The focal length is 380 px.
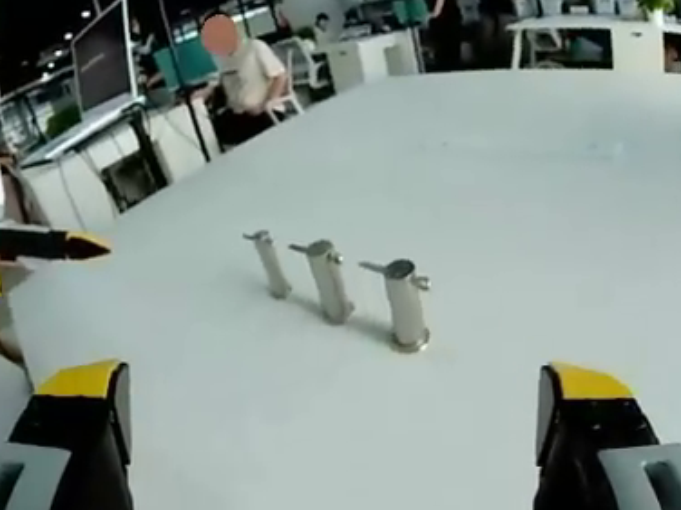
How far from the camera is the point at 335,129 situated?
2.436 feet

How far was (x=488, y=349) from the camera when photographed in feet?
0.77

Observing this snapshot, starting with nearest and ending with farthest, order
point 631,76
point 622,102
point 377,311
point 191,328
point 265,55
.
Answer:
point 377,311 → point 191,328 → point 622,102 → point 631,76 → point 265,55

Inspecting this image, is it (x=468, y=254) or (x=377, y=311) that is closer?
(x=377, y=311)

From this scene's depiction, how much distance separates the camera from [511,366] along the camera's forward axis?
0.714ft

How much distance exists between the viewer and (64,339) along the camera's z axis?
1.086ft

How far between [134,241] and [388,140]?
0.43 meters

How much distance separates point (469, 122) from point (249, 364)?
0.53 meters

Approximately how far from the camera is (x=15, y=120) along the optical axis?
3.27 meters

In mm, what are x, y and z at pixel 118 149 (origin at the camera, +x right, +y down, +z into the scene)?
(-1172, -532, 1737)

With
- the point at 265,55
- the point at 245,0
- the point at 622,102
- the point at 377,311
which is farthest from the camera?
the point at 245,0

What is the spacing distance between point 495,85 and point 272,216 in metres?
0.64

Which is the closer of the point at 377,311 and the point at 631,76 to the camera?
the point at 377,311

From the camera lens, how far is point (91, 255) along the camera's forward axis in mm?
312

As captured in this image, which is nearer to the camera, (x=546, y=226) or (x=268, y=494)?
(x=268, y=494)

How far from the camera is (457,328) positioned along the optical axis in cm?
25.8

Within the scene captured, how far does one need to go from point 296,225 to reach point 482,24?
447.2 centimetres

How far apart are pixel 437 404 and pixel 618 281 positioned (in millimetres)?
170

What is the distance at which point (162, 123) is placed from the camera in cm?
193.0

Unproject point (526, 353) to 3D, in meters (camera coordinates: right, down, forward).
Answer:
(0.119, 0.066, 0.222)

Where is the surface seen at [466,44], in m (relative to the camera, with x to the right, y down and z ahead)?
(1.510, -2.378, 3.807)

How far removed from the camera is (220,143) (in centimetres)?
236.3

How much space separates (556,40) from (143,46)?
4.04 meters
